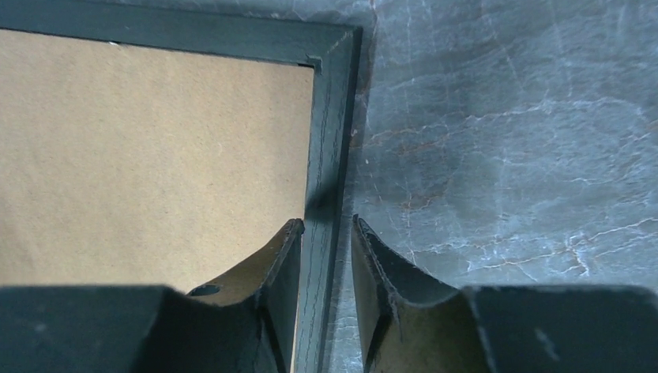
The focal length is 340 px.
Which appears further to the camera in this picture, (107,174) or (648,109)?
(107,174)

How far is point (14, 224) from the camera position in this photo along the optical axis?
223 mm

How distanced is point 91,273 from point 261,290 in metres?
0.210

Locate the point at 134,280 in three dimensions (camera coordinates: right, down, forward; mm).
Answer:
(-123, 59, 215)

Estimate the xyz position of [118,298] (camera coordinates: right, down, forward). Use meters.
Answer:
(-0.021, 0.011, 0.033)

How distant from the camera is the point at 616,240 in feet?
0.469

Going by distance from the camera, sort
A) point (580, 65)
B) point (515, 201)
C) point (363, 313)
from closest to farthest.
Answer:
point (363, 313), point (580, 65), point (515, 201)

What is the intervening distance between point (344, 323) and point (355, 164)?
99mm

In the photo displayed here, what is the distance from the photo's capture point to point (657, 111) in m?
0.122

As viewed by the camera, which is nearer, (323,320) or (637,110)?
(637,110)

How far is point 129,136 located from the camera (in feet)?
0.563

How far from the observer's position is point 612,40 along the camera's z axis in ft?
0.385

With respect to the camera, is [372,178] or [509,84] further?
[372,178]

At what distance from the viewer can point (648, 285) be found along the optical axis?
0.147 meters

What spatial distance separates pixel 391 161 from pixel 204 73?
9.1cm

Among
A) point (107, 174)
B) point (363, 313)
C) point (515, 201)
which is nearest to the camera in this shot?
point (363, 313)

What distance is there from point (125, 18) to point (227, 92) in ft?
0.171

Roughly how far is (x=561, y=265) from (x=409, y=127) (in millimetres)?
94

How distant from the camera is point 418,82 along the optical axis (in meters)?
0.138

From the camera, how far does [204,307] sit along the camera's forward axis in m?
0.042

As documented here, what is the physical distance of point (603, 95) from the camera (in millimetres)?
124

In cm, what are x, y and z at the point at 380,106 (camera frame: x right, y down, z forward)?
(2.2, -3.4, 14.6)

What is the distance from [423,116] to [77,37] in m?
0.158
